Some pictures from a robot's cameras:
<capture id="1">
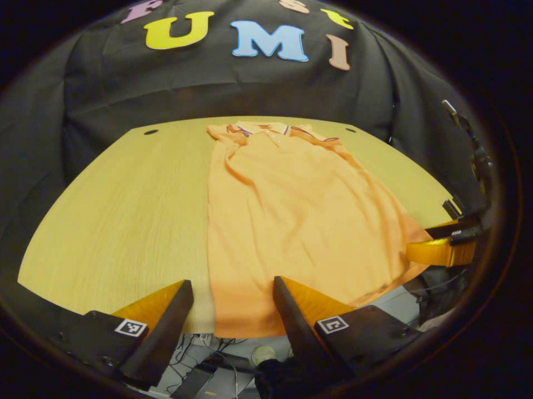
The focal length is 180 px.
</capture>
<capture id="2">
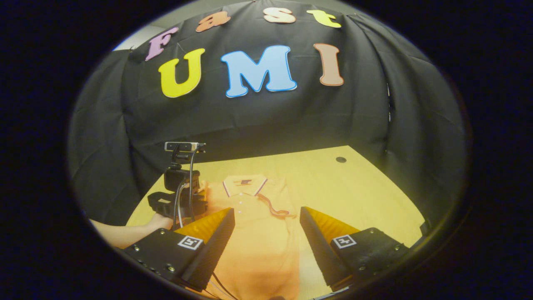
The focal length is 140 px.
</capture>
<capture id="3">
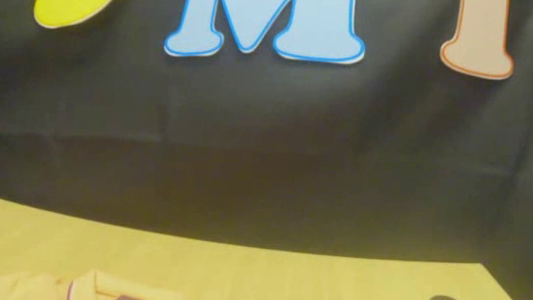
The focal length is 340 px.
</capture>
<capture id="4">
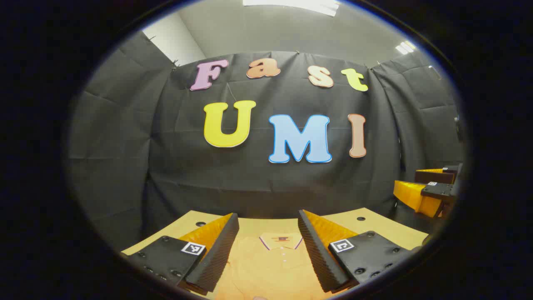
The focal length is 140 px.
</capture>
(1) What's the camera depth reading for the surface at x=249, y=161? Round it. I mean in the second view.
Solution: about 64 cm
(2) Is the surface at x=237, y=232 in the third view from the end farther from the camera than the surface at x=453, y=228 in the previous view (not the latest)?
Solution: no
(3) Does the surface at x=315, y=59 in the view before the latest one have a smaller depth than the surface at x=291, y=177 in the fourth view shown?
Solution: yes
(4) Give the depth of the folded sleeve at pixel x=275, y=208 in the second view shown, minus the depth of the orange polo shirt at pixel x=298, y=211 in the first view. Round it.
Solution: 11 cm
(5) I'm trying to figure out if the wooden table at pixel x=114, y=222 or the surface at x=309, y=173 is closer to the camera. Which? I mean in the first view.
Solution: the wooden table at pixel x=114, y=222
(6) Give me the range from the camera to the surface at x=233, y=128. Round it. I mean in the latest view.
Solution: about 80 cm
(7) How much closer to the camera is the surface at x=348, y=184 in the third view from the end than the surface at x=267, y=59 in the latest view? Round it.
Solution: 42 cm
